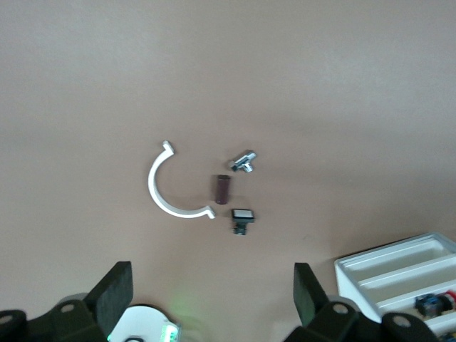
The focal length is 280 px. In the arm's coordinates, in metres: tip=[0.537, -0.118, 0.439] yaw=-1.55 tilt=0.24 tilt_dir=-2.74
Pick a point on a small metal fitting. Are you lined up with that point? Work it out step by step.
Small metal fitting: pixel (243, 163)
Where the gripper would land: (206, 140)
Error right in the picture ≈ 0.077 m
Error up in the picture ≈ -0.049 m
Picture right, in the arm's axes = (cos(yaw), sin(yaw)) = (cos(-1.55), sin(-1.55)) = (0.021, -1.000)
Picture up, in the arm's axes = (-sin(yaw), cos(yaw)) = (1.000, 0.021)
Move = error right × picture right + error up × picture up = 0.077 × (0.021, -1.000) + (-0.049) × (1.000, 0.021) = (-0.047, -0.078) m
Goal = tip + move = (0.537, -0.118) + (-0.047, -0.078) = (0.490, -0.196) m
Distance to move = √((-0.047)² + (-0.078)²) = 0.091 m
Lined up (within 0.02 m)? 0.091 ≥ 0.02, so no
